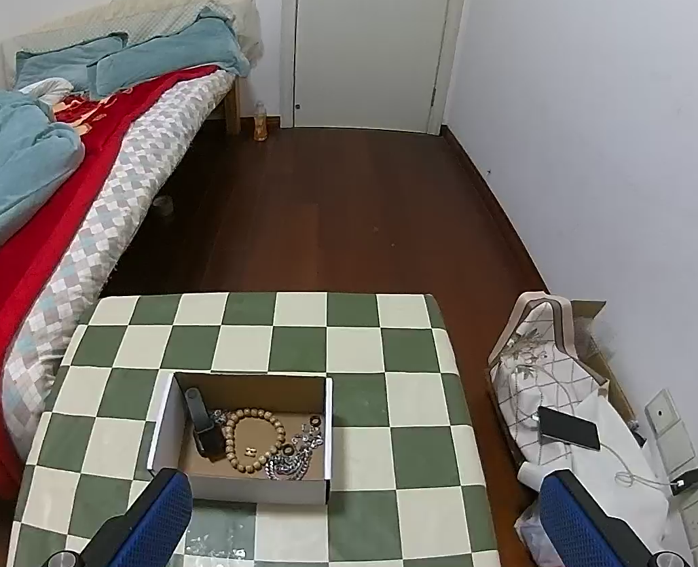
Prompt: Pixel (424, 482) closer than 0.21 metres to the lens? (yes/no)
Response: No

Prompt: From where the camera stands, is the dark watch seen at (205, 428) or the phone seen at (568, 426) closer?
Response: The dark watch

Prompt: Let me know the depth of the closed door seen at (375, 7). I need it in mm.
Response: 1843 millimetres

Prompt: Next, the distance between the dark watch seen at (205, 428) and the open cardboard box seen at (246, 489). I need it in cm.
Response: 8.1 centimetres

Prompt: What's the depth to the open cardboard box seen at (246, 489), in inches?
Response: 14.0 inches

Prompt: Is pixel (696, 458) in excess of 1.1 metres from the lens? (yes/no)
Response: No

